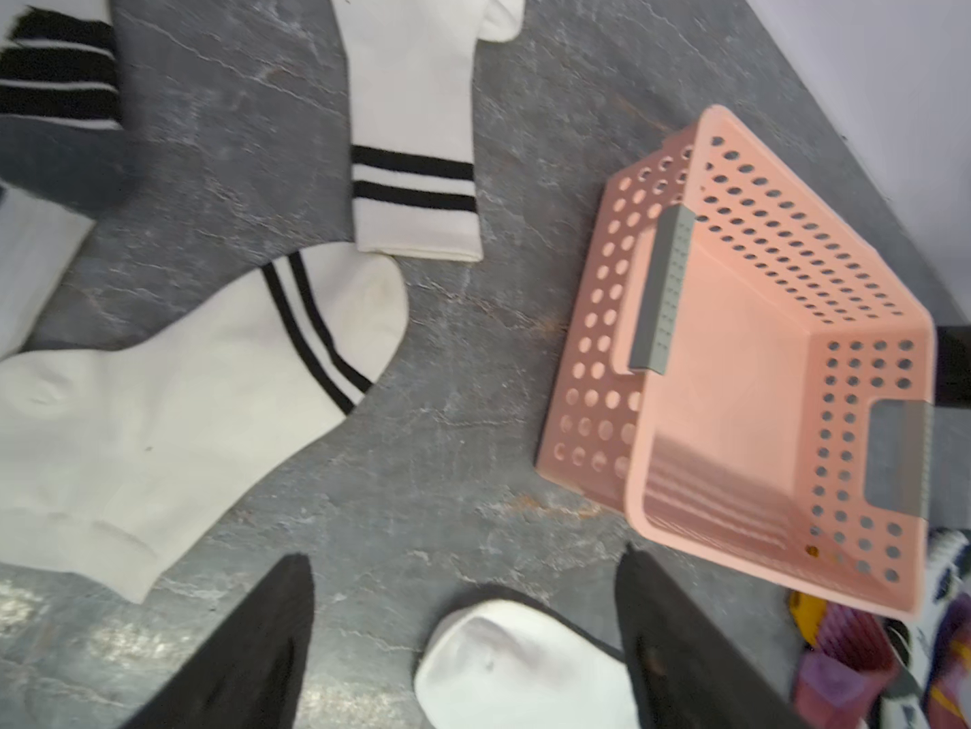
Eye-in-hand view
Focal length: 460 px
**Question:** If the photo were mistakenly rotated 180 degrees and then flipped top-to-bottom, which side of centre would the sports-marked sock at column 103, row 452 be on, right or left?
A. left B. right
**Answer:** B

**Question:** With the gripper at the image centre, which of its sides is less likely to bump the pink basket at column 720, row 390, left or right?
A. left B. right
**Answer:** A

